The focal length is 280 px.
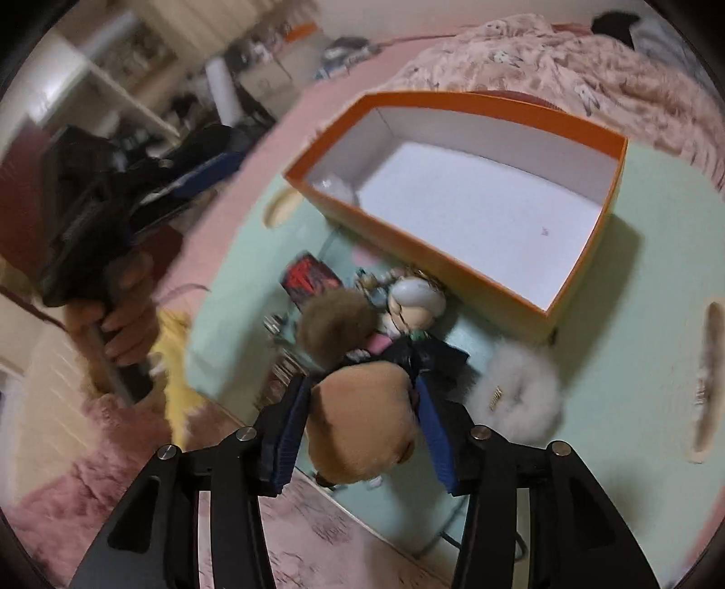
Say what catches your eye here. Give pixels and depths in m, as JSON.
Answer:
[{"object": "mint worktop", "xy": [589, 354], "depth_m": 0.119}]

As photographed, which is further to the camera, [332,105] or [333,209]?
[332,105]

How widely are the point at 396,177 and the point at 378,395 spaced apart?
0.717 ft

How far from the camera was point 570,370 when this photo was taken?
12.3 centimetres

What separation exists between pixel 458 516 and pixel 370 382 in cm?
11.0

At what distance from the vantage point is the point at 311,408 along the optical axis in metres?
0.102

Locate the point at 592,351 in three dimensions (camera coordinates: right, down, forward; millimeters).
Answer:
(132, 25, 119)

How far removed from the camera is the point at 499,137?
6.73 inches

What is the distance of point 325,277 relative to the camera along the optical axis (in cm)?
20.8

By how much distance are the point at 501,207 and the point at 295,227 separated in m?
0.223

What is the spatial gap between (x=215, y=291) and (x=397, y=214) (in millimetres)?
278

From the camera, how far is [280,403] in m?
0.091

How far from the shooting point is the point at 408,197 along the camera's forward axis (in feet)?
0.755

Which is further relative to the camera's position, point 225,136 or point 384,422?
point 225,136

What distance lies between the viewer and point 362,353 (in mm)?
172

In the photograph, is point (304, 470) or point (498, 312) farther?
point (304, 470)

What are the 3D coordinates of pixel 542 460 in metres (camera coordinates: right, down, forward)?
(0.054, 0.046, 0.062)

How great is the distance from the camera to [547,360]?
0.116m
